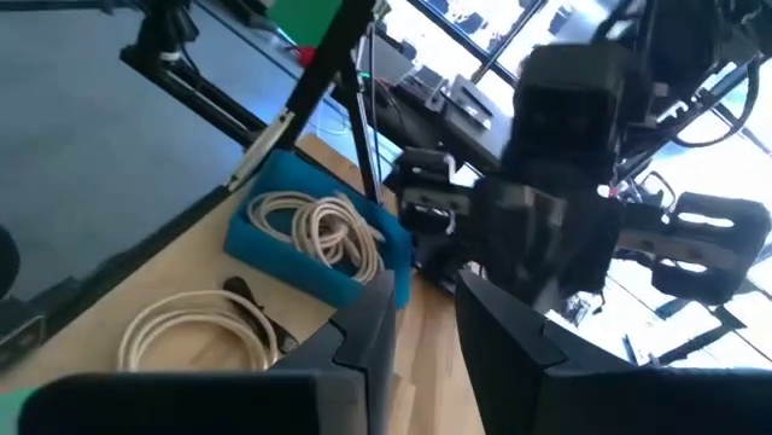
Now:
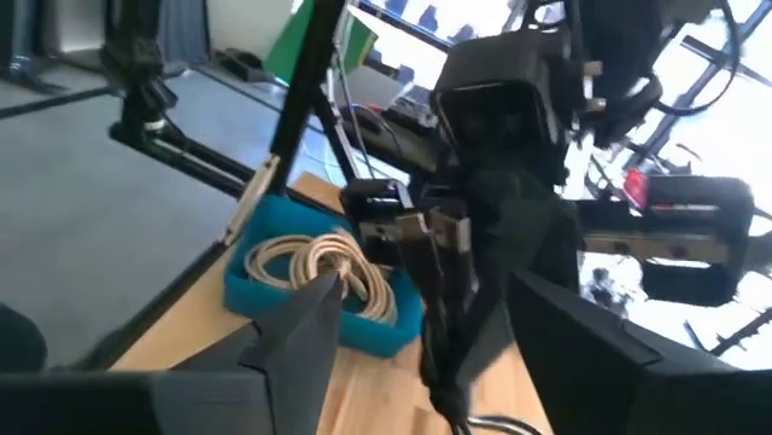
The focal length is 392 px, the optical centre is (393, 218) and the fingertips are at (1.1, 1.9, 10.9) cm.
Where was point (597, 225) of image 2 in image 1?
[633, 224]
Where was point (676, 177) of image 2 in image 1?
[702, 194]
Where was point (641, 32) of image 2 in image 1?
[692, 64]
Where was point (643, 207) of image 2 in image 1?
[672, 214]
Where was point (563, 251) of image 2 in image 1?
[607, 241]
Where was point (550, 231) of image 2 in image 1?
[598, 223]
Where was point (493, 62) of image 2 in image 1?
[578, 68]
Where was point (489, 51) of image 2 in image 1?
[574, 57]
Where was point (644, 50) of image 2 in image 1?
[692, 80]
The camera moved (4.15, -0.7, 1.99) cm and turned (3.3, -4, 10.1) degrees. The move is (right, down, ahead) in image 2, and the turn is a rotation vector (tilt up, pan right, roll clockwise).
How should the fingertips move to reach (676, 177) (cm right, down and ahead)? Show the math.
Match in image 1: (702, 194)
Lens distortion: small
Without the rotation = (702, 194) rotated by (-3.3, 4, -10.1) degrees = (739, 157)
Parallax in x = 739 − 676 = 63 px
Pixels from centre = 739 − 393 = 346 px
Depth = (focal length × move right − pixels from centre × move ahead) / parallax = (392 × 4.15 − 346 × 1.99) / 63 = (1626.8 − 688.54) / 63 = 938.26 / 63 = 14.9 cm
Right of the camera = (x − centre x) × depth / focal length = (676 − 393) × 14.9 / 392 = 10.8 cm
Down from the camera = (y − centre y) × depth / focal length = (177 − 218) × 14.9 / 392 = -1.6 cm
Offset = (right, down, depth) − fingertips = (10.8, -1.6, 14.9) − (1.1, 1.9, 10.9) = (9.7, -3.5, 4.0) cm
Between the fingers? no
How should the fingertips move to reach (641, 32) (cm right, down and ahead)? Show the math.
Match in image 1: (692, 64)
Lens distortion: small
Without the rotation = (692, 64) rotated by (-3.3, 4, -10.1) degrees = (698, 28)
Parallax in x = 698 − 641 = 57 px
Pixels from centre = 698 − 393 = 305 px
Depth = (focal length × move right − pixels from centre × move ahead) / parallax = (392 × 4.15 − 305 × 1.99) / 57 = (1626.8 − 606.95) / 57 = 1019.85 / 57 = 17.9 cm
Right of the camera ≈ 11.5 cm
Down from the camera ≈ -8.6 cm
Offset = (right, down, depth) − fingertips = (11.5, -8.6, 17.9) − (1.1, 1.9, 10.9) = (10.4, -10.5, 7.0) cm
Between the fingers? no
